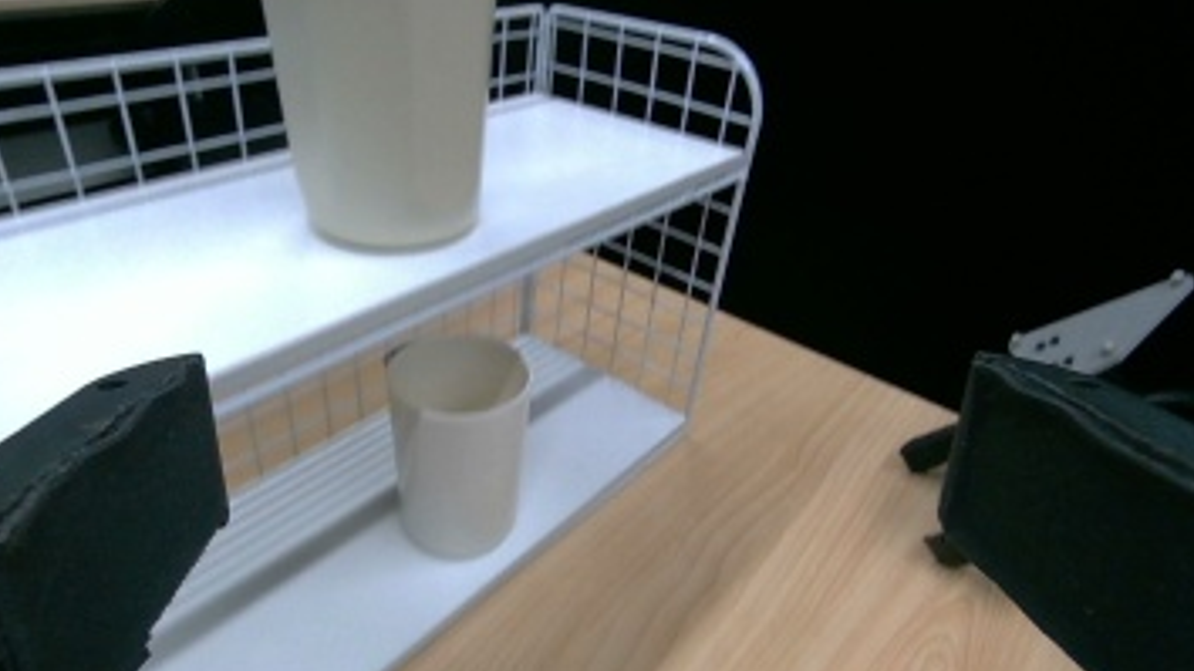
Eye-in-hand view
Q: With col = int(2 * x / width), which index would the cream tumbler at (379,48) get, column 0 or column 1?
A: column 0
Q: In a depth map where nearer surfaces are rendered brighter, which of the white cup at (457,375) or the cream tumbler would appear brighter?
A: the cream tumbler
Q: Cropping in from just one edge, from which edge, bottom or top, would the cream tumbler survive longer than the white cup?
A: bottom
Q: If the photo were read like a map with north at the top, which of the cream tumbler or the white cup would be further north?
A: the cream tumbler
